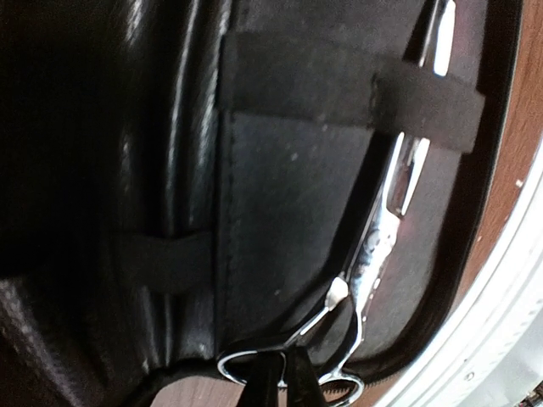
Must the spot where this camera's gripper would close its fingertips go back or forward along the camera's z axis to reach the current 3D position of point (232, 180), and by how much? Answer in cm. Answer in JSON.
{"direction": "back", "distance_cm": 2.3}

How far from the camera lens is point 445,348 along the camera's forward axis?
0.141 meters

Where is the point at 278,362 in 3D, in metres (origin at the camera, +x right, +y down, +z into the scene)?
(0.000, 0.049, 0.084)

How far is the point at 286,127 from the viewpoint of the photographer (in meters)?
0.067

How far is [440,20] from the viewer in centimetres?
6.3

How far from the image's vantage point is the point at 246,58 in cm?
5.7

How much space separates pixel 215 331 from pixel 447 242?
0.310ft

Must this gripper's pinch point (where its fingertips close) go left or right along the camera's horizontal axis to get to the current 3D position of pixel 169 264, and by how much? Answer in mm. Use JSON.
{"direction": "left", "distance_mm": 30}

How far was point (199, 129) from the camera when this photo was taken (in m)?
0.063

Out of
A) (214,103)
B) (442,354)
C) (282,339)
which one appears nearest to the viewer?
(214,103)

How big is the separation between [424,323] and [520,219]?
2.86 inches

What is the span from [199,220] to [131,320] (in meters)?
0.039

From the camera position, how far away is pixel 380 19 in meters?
0.062

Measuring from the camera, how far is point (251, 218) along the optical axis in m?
0.075

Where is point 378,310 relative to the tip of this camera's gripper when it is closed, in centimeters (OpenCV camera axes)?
(4.1, -1.2, 1.7)

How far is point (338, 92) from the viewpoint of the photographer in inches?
2.52

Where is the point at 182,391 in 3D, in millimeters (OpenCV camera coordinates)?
(-46, 86, 114)

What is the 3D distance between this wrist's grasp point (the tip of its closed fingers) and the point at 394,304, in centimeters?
5.3

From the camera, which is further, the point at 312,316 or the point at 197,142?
the point at 312,316

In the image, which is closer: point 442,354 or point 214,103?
point 214,103

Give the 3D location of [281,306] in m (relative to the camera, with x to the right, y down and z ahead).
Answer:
(0.001, 0.030, 0.088)

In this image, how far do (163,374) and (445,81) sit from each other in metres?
0.134

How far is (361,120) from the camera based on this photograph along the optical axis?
2.65 inches

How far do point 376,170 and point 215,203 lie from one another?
4.5 cm

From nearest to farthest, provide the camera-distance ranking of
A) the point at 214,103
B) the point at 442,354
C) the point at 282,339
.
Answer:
the point at 214,103, the point at 282,339, the point at 442,354

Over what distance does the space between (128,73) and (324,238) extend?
0.227ft

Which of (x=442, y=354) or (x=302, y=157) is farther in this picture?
(x=442, y=354)
